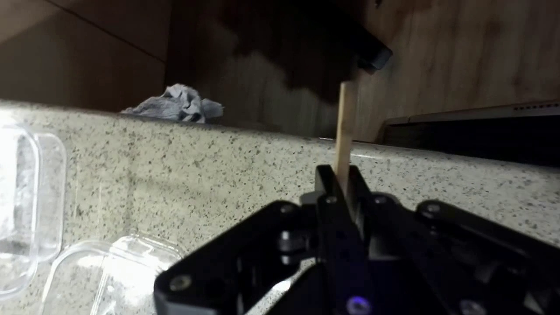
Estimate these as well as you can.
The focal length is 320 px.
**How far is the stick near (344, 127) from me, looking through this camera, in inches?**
6.1 in.

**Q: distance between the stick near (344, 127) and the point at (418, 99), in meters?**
1.196 m.

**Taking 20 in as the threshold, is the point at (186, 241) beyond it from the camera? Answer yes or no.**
No.

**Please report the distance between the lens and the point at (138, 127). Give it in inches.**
15.3 in.

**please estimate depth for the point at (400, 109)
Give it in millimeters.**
1221 mm.

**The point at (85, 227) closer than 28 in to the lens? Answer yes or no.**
Yes.

